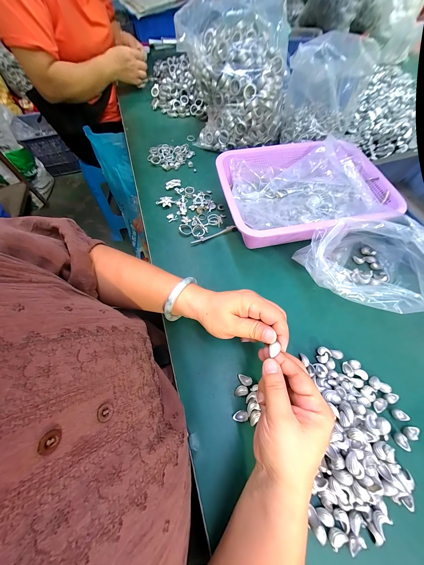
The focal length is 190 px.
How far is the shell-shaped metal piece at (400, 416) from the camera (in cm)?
24.8
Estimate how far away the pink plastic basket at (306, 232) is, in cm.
37.5
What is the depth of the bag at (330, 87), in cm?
40.5
